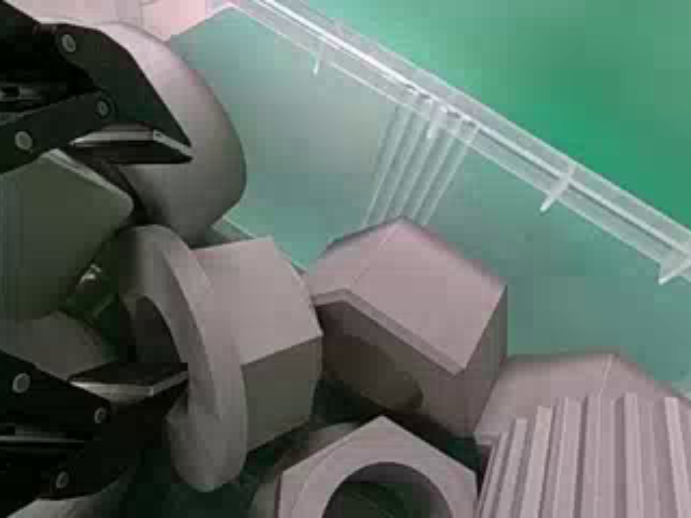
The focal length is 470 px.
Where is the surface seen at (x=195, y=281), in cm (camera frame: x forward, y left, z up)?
(16.0, 4.9, -0.8)

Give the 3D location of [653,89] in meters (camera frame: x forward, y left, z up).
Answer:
(0.485, -0.341, 0.189)

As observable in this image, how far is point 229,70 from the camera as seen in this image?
7.92 inches

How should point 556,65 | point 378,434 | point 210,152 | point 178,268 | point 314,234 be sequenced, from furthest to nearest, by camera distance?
1. point 556,65
2. point 314,234
3. point 210,152
4. point 378,434
5. point 178,268

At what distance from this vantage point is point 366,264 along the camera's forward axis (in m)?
0.18

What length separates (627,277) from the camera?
0.527ft

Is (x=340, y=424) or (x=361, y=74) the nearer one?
(x=361, y=74)

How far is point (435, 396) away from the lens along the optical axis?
179mm

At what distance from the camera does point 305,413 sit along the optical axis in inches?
7.28

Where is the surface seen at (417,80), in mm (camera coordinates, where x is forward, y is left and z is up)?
(159, -25, 61)

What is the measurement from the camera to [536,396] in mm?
186

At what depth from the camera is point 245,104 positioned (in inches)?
8.26

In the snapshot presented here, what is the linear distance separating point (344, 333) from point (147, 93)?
107 millimetres

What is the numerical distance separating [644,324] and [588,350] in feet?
0.09

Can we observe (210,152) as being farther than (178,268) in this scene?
Yes

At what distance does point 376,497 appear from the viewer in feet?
0.71

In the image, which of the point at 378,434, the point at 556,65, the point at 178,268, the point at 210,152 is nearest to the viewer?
the point at 178,268

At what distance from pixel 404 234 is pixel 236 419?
0.300ft

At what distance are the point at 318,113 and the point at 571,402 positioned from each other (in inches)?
5.57

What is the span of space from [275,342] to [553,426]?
3.73 inches

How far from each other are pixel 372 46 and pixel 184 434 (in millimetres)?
155

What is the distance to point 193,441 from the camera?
171 mm

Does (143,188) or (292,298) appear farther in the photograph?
(143,188)
